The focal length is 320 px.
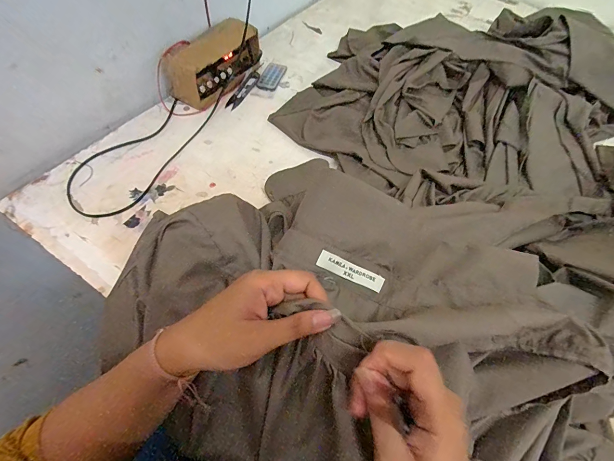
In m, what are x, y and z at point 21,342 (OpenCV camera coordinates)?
(-0.536, 0.211, 0.605)

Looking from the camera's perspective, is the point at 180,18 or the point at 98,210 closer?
the point at 98,210

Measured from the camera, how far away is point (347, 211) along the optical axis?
11.32 inches

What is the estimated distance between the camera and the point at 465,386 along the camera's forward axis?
0.27 metres

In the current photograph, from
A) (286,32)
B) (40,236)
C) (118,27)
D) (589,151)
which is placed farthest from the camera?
(286,32)

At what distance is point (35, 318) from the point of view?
2.003 feet

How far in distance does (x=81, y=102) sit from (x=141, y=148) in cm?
10.5

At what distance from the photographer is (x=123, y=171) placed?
495 mm

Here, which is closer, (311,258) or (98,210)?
(311,258)

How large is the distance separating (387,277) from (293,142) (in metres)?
0.33

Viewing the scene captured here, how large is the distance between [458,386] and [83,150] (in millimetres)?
591

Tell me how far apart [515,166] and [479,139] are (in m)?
0.07

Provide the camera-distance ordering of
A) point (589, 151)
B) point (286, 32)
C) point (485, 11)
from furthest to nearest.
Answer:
point (485, 11)
point (286, 32)
point (589, 151)

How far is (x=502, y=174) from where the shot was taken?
50.2 cm

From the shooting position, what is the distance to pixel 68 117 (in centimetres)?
49.3

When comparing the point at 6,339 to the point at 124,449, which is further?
the point at 6,339

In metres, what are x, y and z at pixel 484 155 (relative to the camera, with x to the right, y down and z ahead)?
(0.286, -0.119, 0.517)

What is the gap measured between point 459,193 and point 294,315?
33.5cm

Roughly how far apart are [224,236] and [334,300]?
0.13 metres

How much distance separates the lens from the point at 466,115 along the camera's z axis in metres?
0.54

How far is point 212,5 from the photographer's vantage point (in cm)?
58.0

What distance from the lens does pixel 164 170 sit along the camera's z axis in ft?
1.65

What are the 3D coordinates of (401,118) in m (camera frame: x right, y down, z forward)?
(0.154, -0.180, 0.521)
